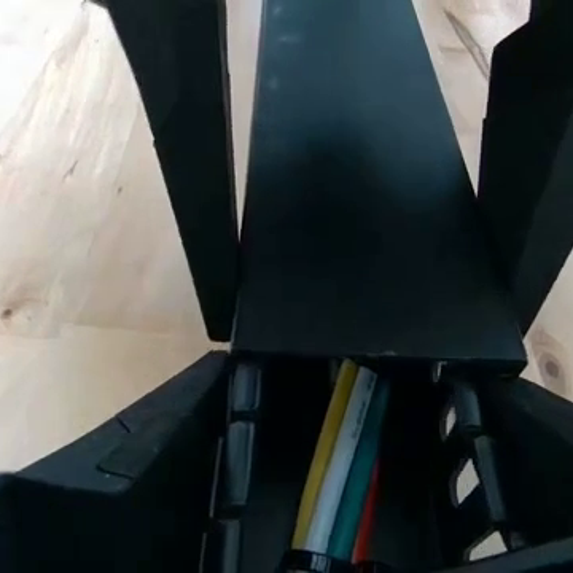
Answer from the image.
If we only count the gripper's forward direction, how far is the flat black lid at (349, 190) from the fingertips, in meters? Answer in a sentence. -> The forward distance from the fingertips along the gripper's axis to the flat black lid at (349, 190) is 0.016 m.
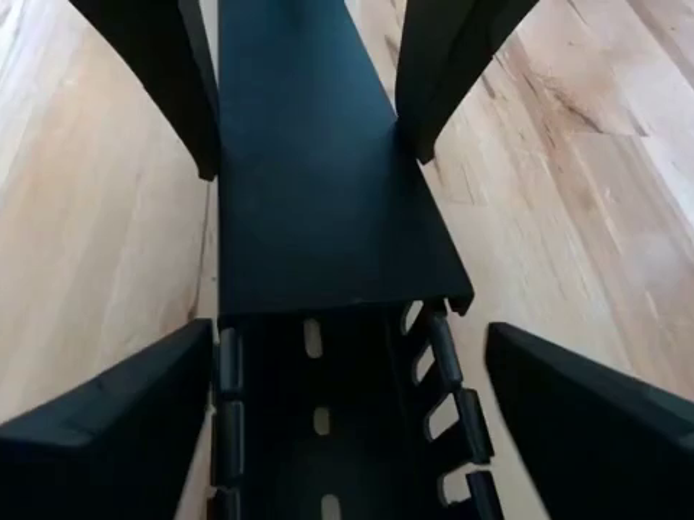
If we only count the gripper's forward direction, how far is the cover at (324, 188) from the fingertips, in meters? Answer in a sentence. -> The forward distance from the fingertips along the gripper's axis to the cover at (324, 188) is 0.012 m.
